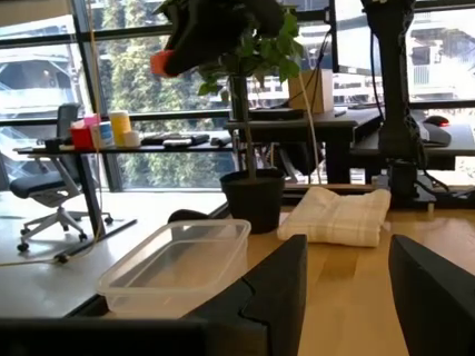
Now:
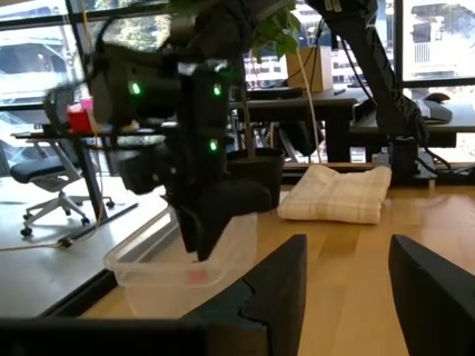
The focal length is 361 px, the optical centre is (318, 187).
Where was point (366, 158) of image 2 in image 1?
[366, 180]
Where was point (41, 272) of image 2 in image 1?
[36, 289]
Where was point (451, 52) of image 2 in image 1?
[449, 75]
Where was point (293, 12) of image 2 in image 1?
[296, 39]
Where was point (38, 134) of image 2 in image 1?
[40, 149]
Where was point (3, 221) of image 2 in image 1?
[1, 236]
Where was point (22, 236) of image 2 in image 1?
[19, 251]
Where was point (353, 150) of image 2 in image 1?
[352, 172]
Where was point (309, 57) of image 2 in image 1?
[311, 79]
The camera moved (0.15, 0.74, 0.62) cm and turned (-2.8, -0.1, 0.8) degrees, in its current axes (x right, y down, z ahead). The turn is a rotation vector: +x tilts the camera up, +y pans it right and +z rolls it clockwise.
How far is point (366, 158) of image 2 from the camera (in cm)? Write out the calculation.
In image 1: (366, 180)
Lens distortion: small
Without the rotation = (366, 180) rotated by (2.8, 0.1, -0.8) degrees = (367, 162)
Shift in y = 162 - 158 = 4 px, too small to triangulate
Depth by eye ~ 106.5 cm
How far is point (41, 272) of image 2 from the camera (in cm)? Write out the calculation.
In image 1: (36, 289)
Lens distortion: small
Without the rotation = (36, 289) rotated by (2.8, 0.1, -0.8) degrees = (42, 274)
Shift in y = 274 - 272 = 2 px, too small to triangulate
Depth by eye ~ 222.2 cm
